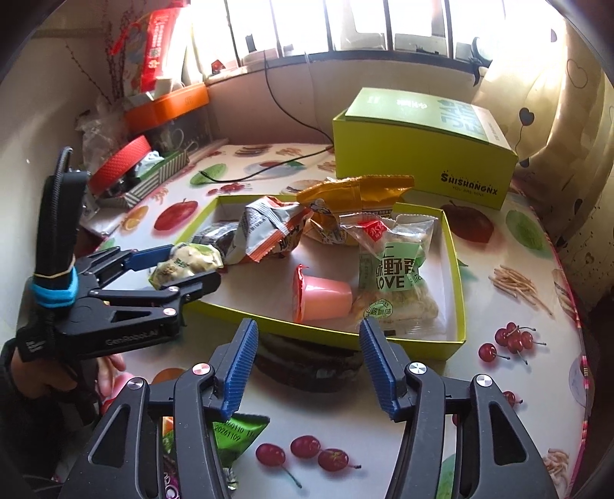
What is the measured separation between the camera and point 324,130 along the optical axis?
54.3 centimetres

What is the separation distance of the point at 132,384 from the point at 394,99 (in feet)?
1.409

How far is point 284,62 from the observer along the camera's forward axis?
441mm

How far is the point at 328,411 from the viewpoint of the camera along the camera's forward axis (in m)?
0.139

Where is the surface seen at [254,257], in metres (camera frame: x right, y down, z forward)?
(-0.039, -0.003, 0.173)

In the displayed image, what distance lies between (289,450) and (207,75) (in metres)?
0.887

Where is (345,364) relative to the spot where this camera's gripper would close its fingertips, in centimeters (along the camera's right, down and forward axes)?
(2.8, 4.0, 3.2)

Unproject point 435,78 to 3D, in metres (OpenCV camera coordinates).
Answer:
(0.272, -0.388, 0.330)

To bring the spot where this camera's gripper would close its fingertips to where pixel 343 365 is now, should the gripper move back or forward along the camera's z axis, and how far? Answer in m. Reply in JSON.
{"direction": "forward", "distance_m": 0.032}

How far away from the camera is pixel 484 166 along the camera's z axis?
0.235 m

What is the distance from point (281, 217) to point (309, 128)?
48.1 cm

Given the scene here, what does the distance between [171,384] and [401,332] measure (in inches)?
6.20

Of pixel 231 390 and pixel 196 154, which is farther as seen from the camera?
pixel 196 154

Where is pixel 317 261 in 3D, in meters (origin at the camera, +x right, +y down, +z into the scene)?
(0.011, 0.000, 0.231)

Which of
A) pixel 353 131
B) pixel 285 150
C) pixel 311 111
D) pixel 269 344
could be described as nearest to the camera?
pixel 269 344

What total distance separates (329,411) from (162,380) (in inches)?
5.71

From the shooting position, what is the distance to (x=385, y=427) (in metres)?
0.124

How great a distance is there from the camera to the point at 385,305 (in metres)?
0.151

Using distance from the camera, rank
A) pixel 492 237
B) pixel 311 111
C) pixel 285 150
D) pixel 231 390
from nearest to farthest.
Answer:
pixel 231 390
pixel 492 237
pixel 285 150
pixel 311 111

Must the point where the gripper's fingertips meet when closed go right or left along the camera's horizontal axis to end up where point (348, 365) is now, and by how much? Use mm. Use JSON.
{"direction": "right", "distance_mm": 30}

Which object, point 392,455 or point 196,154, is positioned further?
point 196,154

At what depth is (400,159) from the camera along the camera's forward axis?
11.43 inches

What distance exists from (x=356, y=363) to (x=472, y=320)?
111 millimetres

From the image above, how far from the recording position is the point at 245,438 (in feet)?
0.349

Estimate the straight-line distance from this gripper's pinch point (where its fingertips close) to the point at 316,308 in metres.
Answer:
0.033

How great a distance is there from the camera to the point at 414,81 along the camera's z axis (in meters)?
0.359
